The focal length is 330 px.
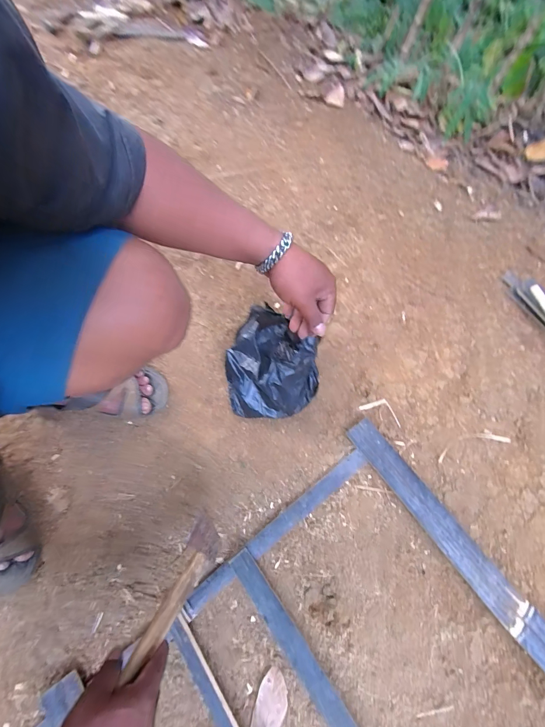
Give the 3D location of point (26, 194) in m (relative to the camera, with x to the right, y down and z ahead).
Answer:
(-0.140, -0.096, 0.188)

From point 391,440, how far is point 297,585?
0.297 metres

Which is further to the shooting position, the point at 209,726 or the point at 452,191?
the point at 452,191

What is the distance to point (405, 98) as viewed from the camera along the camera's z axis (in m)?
1.033

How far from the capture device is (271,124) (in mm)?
937

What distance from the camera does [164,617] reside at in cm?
39.2

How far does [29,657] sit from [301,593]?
41.8 centimetres

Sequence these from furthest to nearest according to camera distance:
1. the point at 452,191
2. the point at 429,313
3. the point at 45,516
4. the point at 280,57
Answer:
1. the point at 280,57
2. the point at 452,191
3. the point at 429,313
4. the point at 45,516

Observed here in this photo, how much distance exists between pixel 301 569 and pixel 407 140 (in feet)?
3.830

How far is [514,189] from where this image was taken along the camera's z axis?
927 mm

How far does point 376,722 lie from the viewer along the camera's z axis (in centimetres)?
48.2

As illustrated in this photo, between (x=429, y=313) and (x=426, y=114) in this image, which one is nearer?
(x=429, y=313)

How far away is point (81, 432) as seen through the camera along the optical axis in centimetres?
62.6

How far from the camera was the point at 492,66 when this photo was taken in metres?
1.048

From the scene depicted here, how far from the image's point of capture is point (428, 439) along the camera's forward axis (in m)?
0.625

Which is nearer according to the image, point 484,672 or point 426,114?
point 484,672

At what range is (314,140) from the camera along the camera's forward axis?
3.084ft

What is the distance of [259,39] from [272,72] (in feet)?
0.638

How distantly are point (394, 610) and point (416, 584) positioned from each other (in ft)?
0.175

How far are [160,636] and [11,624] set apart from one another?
31.1 centimetres

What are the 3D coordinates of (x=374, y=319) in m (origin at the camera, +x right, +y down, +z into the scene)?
(0.219, -0.095, 0.713)

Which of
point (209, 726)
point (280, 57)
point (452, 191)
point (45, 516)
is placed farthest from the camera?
point (280, 57)

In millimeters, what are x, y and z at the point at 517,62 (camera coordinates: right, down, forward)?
(775, -950, 1048)
